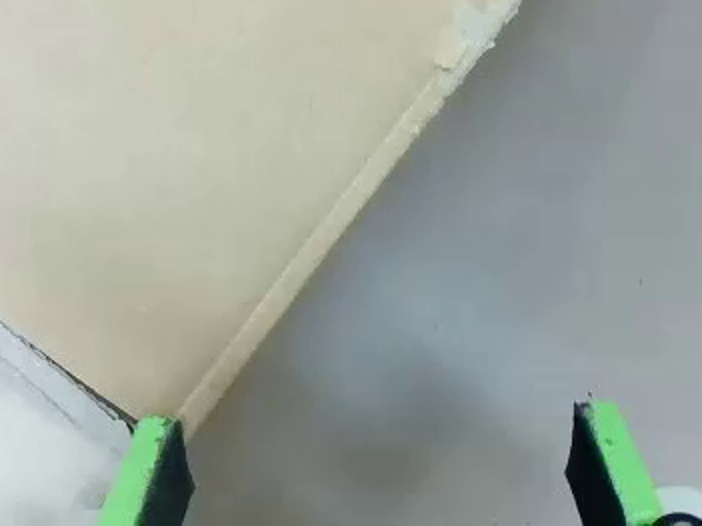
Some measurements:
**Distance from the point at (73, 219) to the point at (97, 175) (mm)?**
Approx. 12 millimetres.

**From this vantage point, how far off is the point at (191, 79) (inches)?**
Approx. 6.6 inches.

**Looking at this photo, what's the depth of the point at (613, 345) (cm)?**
Approx. 28.8 centimetres.

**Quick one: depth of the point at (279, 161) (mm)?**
Approx. 172 millimetres.

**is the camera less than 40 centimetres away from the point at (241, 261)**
Yes.

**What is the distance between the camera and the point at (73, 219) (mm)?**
Approx. 161 millimetres.

